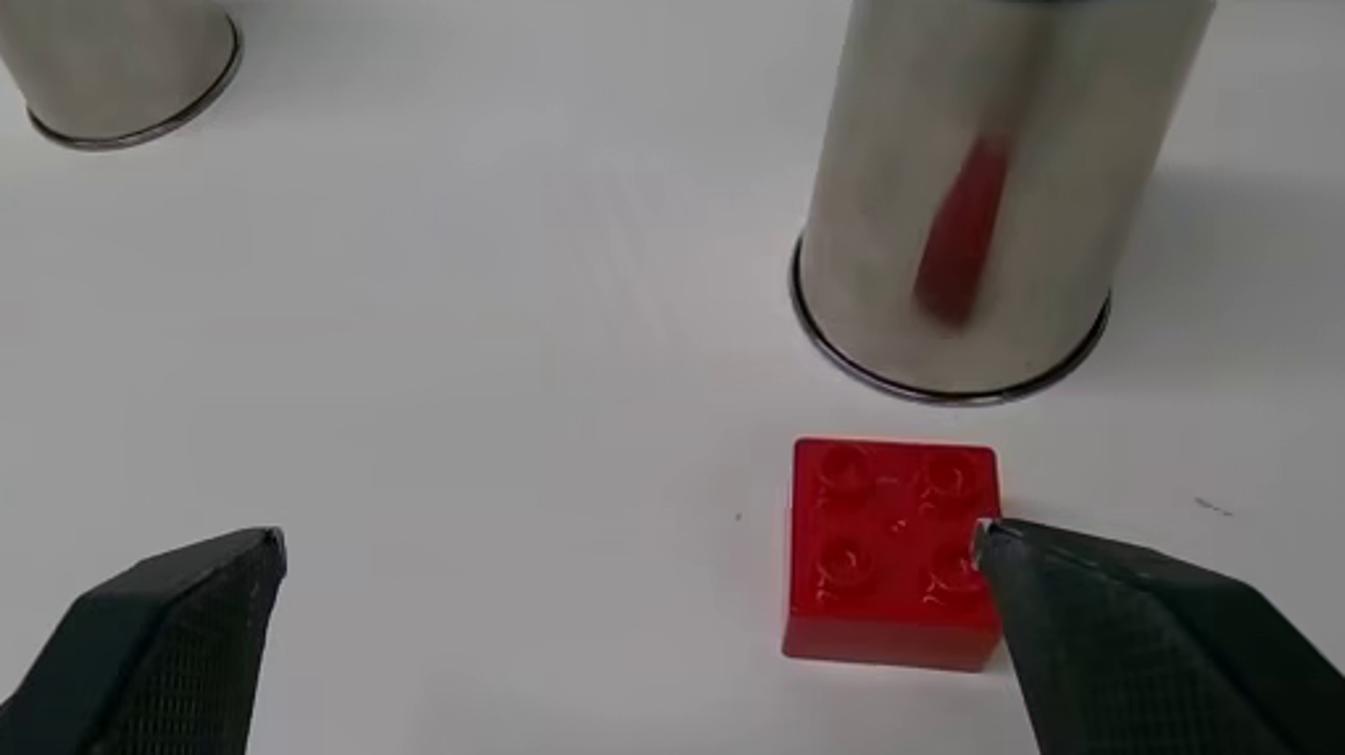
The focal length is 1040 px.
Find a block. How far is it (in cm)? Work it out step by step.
Pixel: (888, 585)
Opposite edges: (891, 664), (899, 443)
Apparent span = sqrt((899 - 891)^2 + (664 - 443)^2) = 221 px
Real span: about 3.6 cm
Depth = focal length * real span / apparent span = 1040 * 3.6 / 221 = 16.9 cm
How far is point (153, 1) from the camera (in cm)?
24.9
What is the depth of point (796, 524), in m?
0.165
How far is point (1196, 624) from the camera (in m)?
0.072
